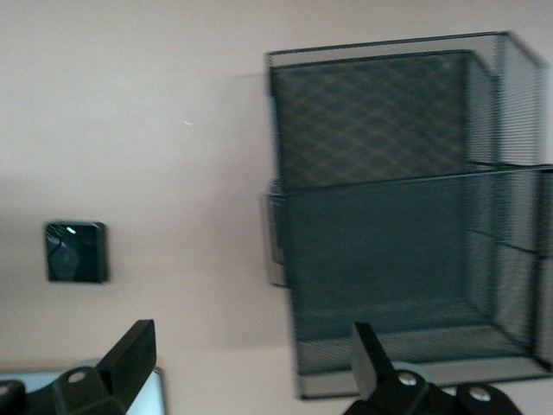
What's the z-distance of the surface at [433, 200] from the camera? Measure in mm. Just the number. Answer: 431
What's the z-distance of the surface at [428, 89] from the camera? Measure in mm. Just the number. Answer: 412
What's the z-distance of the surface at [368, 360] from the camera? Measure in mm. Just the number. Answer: 120
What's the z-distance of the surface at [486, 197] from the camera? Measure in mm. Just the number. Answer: 402
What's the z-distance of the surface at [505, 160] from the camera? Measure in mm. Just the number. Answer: 363
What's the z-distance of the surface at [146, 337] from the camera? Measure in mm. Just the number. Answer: 140
